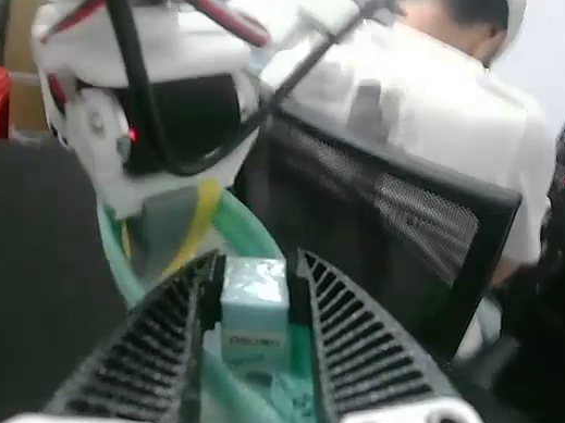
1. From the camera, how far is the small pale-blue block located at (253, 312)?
122 millimetres
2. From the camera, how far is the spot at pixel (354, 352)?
97 millimetres
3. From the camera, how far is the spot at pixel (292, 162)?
675 millimetres
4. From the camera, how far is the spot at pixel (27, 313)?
372 millimetres
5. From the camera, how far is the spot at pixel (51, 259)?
442 millimetres
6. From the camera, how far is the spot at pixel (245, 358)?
129 millimetres
